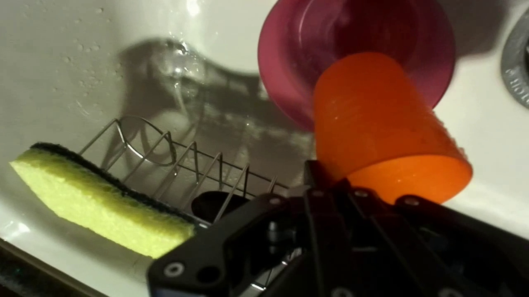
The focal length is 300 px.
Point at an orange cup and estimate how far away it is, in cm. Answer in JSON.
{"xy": [386, 147], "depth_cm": 13.4}
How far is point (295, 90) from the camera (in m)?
0.230
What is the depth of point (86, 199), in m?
0.173
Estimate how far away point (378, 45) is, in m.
0.214
